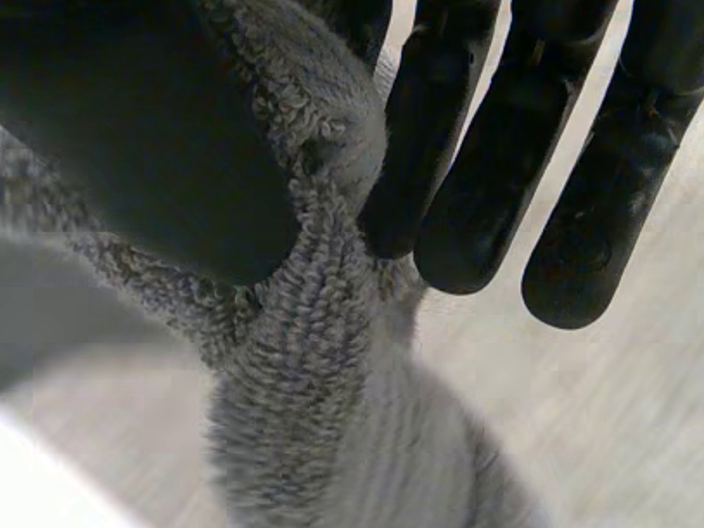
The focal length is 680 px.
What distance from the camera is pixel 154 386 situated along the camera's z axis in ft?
2.251

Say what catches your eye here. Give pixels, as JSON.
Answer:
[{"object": "towel", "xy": [332, 421]}]

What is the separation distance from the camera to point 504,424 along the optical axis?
1.867 ft

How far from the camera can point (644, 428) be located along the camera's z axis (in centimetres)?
54.0

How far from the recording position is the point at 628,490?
1.762 ft

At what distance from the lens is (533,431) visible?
1.848ft
